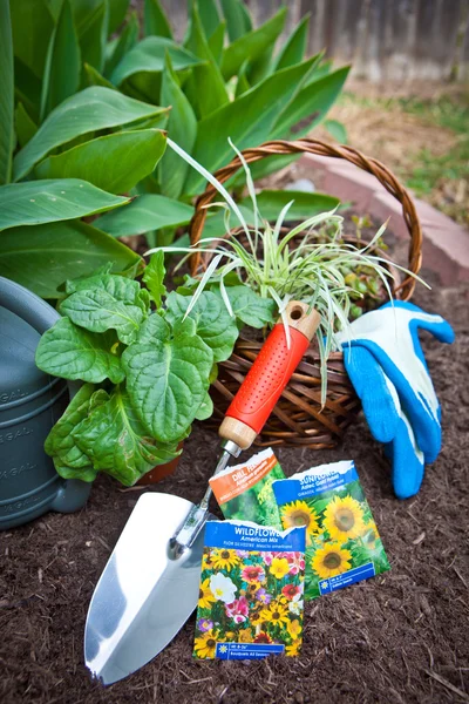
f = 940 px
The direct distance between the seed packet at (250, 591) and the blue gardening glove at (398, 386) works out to 24 centimetres.
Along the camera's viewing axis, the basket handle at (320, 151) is 93 centimetres out.
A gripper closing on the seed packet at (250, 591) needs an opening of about 9 centimetres.
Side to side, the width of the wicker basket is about 29 centimetres.
